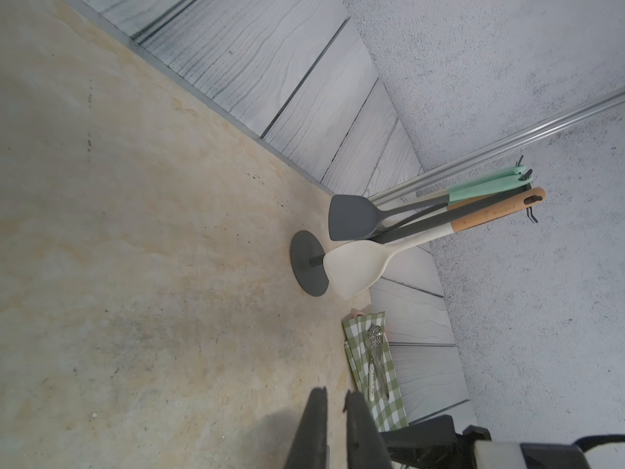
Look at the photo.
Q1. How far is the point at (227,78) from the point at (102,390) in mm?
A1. roughly 413 millimeters

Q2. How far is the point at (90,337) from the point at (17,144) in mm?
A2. roughly 164 millimeters

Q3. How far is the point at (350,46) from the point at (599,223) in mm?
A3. roughly 667 millimeters

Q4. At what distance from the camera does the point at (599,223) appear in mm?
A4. roughly 565 millimeters

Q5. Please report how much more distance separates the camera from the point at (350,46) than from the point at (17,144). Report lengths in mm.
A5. roughly 193 millimeters

